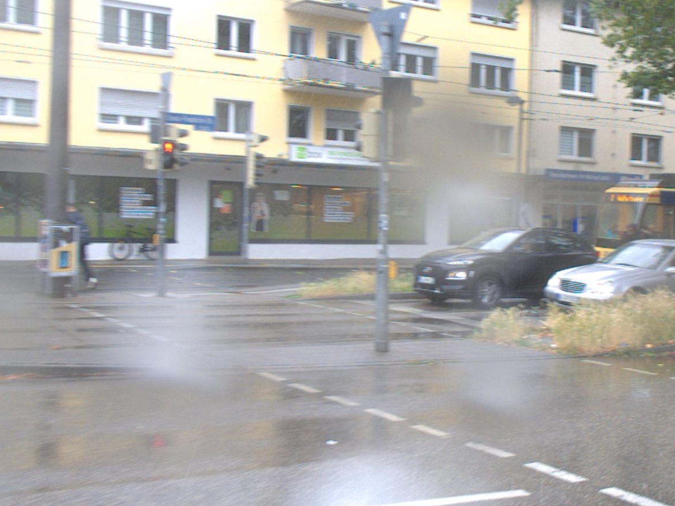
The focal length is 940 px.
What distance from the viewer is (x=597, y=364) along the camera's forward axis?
39.0 feet

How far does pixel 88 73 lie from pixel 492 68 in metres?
19.1

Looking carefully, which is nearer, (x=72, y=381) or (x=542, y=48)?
(x=72, y=381)

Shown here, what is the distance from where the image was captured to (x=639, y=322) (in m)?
12.4

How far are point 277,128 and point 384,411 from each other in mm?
26765

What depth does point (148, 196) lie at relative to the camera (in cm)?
3184

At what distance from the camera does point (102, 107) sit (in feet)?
102

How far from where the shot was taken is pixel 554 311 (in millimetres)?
13686

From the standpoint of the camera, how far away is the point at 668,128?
43828 millimetres

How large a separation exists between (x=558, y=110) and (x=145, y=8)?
18.5 metres

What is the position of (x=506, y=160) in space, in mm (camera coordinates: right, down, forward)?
(7139, -3746, 39136)

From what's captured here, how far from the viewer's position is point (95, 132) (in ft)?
101

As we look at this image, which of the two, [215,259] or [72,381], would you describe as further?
[215,259]

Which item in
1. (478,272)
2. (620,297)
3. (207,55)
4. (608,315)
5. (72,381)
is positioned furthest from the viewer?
(207,55)

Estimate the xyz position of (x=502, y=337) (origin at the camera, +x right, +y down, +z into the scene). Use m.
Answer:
(2.31, 1.12, 12.95)

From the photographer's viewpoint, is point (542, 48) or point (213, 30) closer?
point (213, 30)

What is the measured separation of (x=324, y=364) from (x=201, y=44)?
2382 cm

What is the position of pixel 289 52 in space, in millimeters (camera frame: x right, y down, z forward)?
(-1750, -6947, 34086)

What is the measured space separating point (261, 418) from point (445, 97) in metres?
31.2

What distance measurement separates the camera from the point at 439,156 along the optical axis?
37412 mm

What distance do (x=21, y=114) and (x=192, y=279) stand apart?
9.92 m

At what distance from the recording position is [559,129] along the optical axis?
40.4 m

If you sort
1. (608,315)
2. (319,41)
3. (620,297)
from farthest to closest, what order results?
(319,41) → (620,297) → (608,315)
